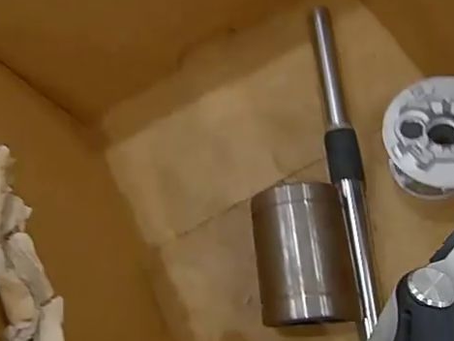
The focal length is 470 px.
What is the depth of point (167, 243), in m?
0.32
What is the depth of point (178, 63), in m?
0.34
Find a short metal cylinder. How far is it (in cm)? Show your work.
Location: (305, 274)
Endpoints: (296, 182), (311, 322)
Size in the image = √((311 − 296)² + (322 − 182)²) = 141 px
Physical size ≈ 7.3 cm
Depth = focal length × physical size / size in the image = 470 × 7.3 / 141 = 24.3 cm
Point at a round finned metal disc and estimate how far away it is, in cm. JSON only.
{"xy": [447, 133], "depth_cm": 23.6}
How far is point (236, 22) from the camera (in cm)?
33.0
